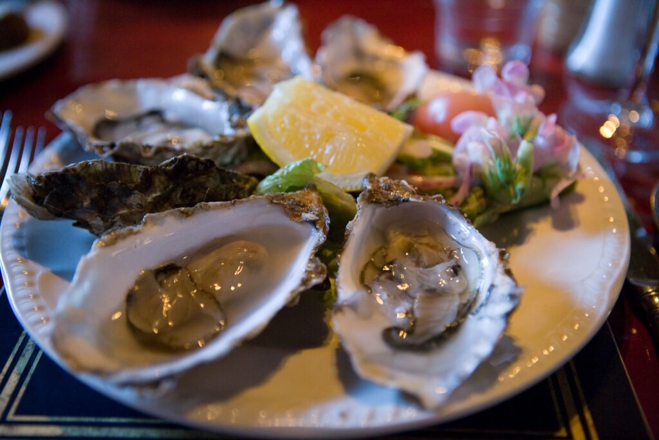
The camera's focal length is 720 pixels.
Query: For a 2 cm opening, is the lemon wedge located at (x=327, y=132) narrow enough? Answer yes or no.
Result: No.
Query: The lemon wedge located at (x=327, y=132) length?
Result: 6.1 cm.
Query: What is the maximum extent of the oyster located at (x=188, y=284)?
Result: 9.9 cm.
